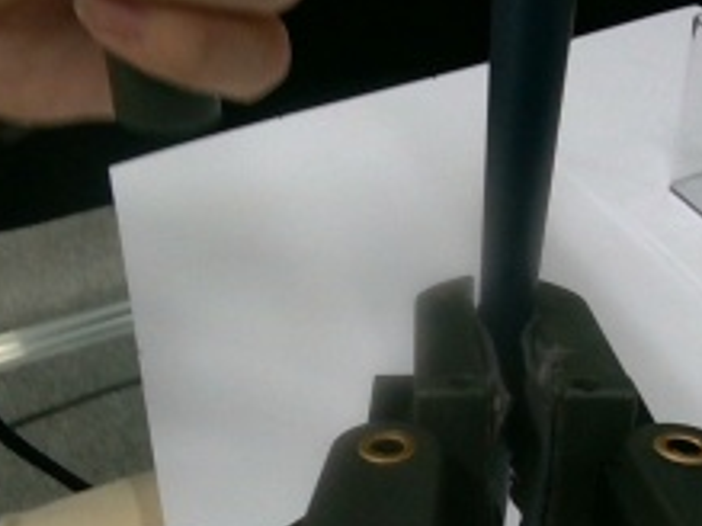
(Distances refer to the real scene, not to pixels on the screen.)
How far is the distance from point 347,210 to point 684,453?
1.220 ft

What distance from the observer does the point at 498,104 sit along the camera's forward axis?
77mm

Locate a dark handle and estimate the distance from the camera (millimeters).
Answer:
[524, 133], 77 millimeters

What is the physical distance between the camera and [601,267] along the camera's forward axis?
358 millimetres

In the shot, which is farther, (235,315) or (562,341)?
(235,315)

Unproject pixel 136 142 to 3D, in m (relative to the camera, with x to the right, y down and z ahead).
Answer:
(-0.390, -0.219, 1.349)

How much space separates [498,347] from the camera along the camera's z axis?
3.61 inches

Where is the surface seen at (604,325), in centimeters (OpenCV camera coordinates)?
(12.3, 3.0, 32.6)

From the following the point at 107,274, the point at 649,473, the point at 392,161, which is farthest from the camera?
the point at 107,274

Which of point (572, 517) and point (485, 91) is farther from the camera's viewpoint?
point (485, 91)

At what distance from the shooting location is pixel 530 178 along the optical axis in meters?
0.080

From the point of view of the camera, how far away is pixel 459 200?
0.424 m

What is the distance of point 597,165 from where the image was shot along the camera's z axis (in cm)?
43.0

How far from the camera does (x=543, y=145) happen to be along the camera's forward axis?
7.8 centimetres

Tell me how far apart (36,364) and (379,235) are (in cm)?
114.3

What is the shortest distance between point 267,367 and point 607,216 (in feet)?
0.682

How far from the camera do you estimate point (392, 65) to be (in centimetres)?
123.7

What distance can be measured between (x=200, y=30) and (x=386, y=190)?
0.296 metres
